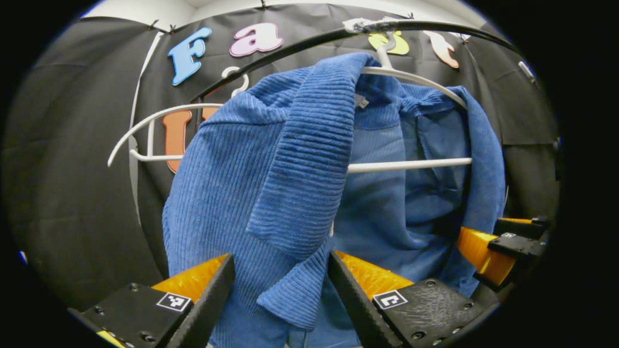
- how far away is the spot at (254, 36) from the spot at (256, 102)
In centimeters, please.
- My estimate is 72.9 cm.
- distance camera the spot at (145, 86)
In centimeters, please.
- I'd estimate 49.9 cm.
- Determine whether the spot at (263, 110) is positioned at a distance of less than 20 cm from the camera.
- Yes
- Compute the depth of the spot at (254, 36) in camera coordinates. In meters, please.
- It's about 0.533 m away.
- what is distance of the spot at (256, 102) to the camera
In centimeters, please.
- It's roughly 11.6 cm from the lens.
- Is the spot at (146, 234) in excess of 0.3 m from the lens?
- Yes
